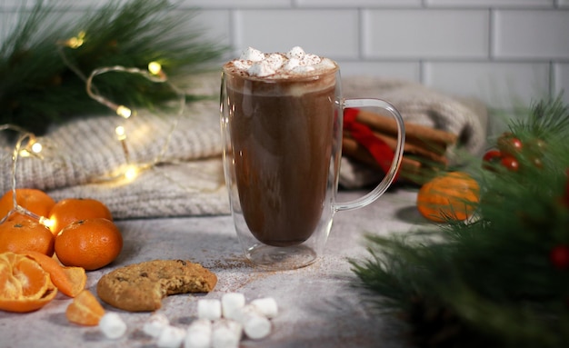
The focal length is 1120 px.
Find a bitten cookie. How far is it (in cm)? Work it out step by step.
Position in the image: (153, 283)
Edges: (97, 292), (214, 274)
Size in the image = sqrt((214 - 97)**2 + (292 - 274)**2) = 118 px
Real size ~ 7.6 cm
Distance from the camera = focal length * real size / size in the image = 1120 * 7.6 / 118 = 72.1 cm
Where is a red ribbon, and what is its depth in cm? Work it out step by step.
Position in the image: (368, 140)
Edges: (344, 110), (397, 175)
Size in the image = sqrt((397 - 344)**2 + (175 - 110)**2) = 84 px
Real size ~ 6.9 cm
Distance from the camera = focal length * real size / size in the image = 1120 * 6.9 / 84 = 92.0 cm
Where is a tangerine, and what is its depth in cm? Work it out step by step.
Position in the image: (89, 243)
Edges: (55, 249), (122, 238)
Size in the image = sqrt((122 - 55)**2 + (249 - 238)**2) = 68 px
Real size ~ 4.5 cm
Distance from the camera = focal length * real size / size in the image = 1120 * 4.5 / 68 = 74.1 cm
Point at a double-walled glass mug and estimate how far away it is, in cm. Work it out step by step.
Position in the image: (289, 161)
Edges: (284, 268), (293, 75)
Size in the image = sqrt((293 - 284)**2 + (268 - 75)**2) = 193 px
Real size ~ 12.8 cm
Distance from the camera = focal length * real size / size in the image = 1120 * 12.8 / 193 = 74.3 cm
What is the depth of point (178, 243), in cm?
81.4
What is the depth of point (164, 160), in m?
0.896
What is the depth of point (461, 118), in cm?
93.4
